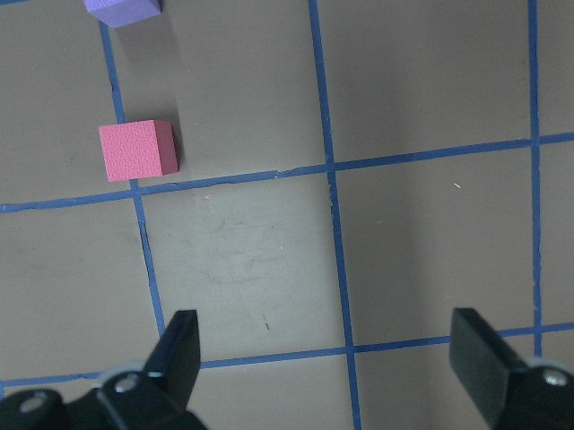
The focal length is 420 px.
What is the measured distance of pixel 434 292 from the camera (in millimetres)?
528

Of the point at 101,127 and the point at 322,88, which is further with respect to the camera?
the point at 322,88

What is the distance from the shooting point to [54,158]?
0.508 m

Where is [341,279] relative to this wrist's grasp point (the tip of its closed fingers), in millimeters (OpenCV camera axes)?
(47, 44, 369)

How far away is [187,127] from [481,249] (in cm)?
38.6

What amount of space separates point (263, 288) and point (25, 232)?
30.7 centimetres

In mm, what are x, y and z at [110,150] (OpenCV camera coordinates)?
(-194, -66, 443)

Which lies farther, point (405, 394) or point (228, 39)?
point (405, 394)

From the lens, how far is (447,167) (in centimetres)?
49.9

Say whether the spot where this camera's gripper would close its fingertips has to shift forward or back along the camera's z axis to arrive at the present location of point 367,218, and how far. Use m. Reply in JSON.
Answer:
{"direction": "forward", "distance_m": 0.354}

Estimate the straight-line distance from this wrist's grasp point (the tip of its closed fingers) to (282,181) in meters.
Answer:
0.357

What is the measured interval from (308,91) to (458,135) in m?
0.183

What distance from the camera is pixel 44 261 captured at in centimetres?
53.3

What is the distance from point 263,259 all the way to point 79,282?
0.239 m

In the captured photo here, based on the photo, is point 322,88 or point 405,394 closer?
point 322,88

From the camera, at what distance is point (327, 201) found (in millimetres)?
510

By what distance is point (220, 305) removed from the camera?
1.768 feet

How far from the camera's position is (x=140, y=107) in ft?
1.622

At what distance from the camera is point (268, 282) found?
1.744ft

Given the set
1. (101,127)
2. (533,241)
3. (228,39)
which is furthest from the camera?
(533,241)

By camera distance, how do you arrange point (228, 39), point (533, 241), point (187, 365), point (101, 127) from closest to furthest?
point (187, 365) → point (101, 127) → point (228, 39) → point (533, 241)

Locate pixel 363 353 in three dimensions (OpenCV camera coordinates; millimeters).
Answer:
(90, 182, 546)

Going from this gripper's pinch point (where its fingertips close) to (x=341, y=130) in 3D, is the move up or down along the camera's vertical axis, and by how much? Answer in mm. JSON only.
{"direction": "up", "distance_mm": 137}

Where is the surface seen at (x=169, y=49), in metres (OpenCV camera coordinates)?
(-0.143, -0.189, 0.481)

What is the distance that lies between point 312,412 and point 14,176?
486 millimetres

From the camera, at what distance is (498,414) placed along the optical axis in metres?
0.086

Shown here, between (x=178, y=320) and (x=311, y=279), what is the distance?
40.3 centimetres
